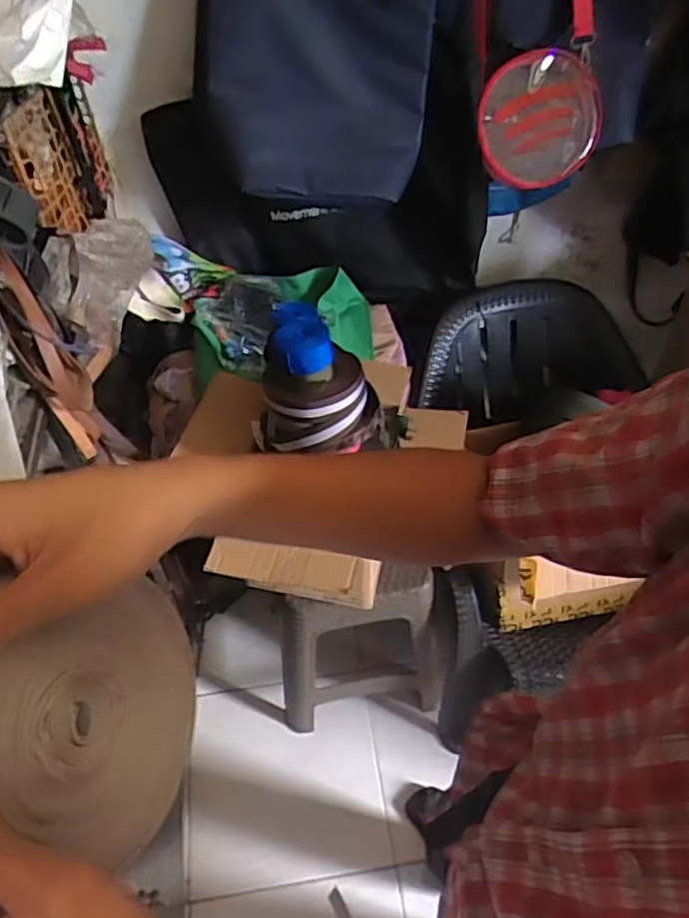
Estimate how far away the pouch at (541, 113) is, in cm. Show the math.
Endpoints: (540, 49), (540, 189)
True span ≈ 24.7 cm
Span in pixels = 189 - 49 = 140 px
Focal length ≈ 650 px
Depth = focal length × true span / span in pixels = 650 × 24.7 / 140 = 114.7 cm
